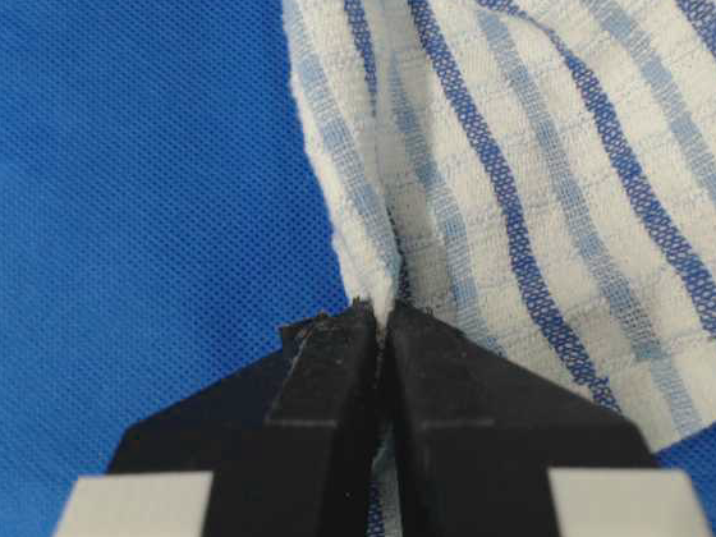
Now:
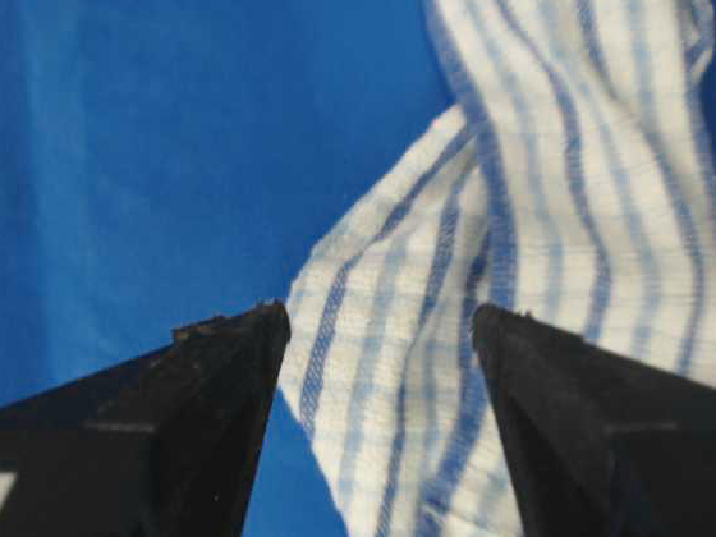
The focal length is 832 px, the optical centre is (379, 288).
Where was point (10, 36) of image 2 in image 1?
out of view
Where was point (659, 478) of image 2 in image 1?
on the gripper
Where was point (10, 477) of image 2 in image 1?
on the gripper
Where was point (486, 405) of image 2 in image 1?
hidden
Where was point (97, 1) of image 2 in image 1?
out of view
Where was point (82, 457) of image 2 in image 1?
on the gripper
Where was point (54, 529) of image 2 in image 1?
on the gripper
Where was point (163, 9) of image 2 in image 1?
out of view
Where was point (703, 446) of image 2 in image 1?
on the gripper
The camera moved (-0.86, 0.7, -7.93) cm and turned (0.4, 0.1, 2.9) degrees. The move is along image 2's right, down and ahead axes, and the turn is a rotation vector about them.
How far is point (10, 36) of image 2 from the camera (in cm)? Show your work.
In image 1: out of view, so can't triangulate
Depth: about 25.8 cm
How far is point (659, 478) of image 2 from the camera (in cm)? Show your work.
In image 1: it moves with the camera, so can't triangulate
Depth: about 7.5 cm
